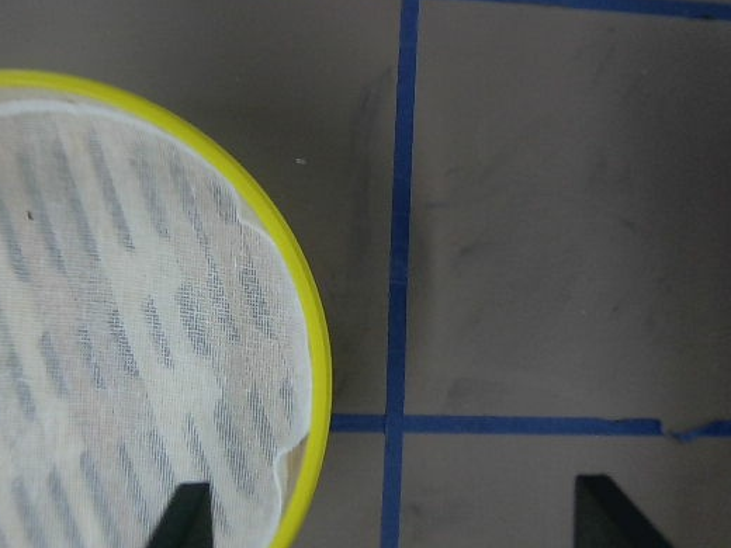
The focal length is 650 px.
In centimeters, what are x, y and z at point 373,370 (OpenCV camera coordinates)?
(0.4, 5.2, 35.4)

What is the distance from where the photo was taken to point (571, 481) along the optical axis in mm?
369

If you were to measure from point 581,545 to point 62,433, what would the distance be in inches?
7.77

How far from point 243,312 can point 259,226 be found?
0.133ft

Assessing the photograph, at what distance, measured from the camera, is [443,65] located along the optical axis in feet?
1.164

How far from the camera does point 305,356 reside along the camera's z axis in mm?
244

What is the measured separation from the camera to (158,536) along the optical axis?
12.3cm

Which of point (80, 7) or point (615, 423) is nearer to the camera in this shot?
point (80, 7)

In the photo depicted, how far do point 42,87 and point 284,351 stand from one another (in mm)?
130

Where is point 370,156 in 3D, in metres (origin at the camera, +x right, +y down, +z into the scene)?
(0.003, -0.063, 0.351)

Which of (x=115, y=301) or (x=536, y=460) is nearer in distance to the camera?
(x=115, y=301)

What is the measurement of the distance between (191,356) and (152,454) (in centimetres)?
4.2

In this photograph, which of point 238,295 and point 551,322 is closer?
point 238,295

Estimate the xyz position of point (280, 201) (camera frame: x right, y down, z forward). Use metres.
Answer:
(-0.045, -0.039, 0.346)

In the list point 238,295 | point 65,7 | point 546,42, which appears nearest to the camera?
point 238,295

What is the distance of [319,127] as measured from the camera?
0.347 m

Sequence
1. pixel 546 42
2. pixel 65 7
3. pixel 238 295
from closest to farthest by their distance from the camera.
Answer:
1. pixel 238 295
2. pixel 65 7
3. pixel 546 42

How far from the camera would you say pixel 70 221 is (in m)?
0.252

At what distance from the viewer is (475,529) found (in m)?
0.363

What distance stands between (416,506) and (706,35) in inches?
12.17

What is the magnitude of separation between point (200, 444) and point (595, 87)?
279 millimetres

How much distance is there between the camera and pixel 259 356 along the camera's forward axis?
0.259 metres

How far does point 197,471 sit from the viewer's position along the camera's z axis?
0.261 meters
